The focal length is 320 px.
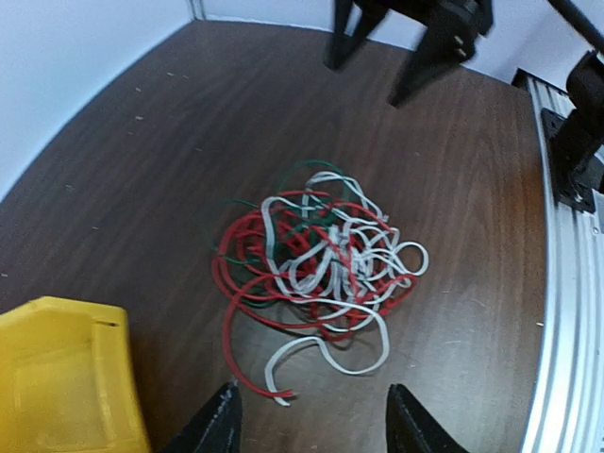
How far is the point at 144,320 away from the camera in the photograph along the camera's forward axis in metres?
0.245

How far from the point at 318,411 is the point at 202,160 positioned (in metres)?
0.277

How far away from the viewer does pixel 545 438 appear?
7.21 inches

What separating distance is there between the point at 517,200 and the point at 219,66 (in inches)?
18.16

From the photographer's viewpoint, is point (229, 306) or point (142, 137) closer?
point (229, 306)

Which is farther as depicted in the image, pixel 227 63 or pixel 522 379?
pixel 227 63

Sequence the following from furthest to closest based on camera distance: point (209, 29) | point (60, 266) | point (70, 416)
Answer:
point (209, 29) → point (60, 266) → point (70, 416)

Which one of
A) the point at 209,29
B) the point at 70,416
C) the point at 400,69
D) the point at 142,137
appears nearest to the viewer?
the point at 70,416

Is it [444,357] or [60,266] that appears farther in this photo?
[60,266]

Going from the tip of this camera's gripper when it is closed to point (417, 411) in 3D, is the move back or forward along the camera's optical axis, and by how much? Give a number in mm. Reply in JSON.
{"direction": "back", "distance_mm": 21}

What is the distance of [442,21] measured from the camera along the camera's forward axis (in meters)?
0.147

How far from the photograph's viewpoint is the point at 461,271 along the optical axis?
0.871ft

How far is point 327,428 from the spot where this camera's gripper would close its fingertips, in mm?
143

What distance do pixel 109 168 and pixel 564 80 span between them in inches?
30.09

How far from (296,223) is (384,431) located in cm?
18.8

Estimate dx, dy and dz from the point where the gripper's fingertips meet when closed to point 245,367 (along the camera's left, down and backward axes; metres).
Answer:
(0.051, 0.049, -0.135)

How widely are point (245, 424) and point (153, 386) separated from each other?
8.2 cm

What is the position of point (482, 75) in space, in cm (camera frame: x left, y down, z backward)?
(-29.2, -27.0, -43.6)

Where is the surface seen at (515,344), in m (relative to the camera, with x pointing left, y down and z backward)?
(-0.182, 0.096, -0.229)

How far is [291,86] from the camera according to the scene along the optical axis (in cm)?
40.2

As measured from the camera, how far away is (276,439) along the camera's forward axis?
0.200 metres

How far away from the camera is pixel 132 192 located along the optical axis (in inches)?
12.38

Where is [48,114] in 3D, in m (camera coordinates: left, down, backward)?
(0.438, -0.204, -0.381)

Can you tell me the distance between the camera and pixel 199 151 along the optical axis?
0.342 metres

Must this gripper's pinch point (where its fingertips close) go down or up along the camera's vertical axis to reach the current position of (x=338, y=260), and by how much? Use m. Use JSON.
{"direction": "up", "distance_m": 0.033}

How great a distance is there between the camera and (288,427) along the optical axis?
0.205m

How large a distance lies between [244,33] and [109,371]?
571 millimetres
